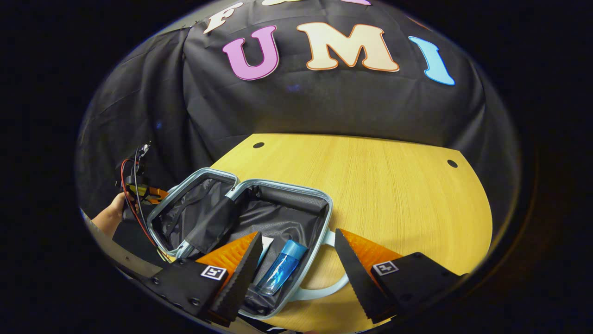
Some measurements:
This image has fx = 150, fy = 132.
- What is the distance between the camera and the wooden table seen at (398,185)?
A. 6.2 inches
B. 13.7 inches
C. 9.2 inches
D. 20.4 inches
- B.
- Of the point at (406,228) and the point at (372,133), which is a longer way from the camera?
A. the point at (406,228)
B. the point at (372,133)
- B.
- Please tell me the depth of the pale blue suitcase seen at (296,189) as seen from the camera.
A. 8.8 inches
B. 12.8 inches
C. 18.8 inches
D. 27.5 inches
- B.
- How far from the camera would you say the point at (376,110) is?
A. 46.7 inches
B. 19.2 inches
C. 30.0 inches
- B.
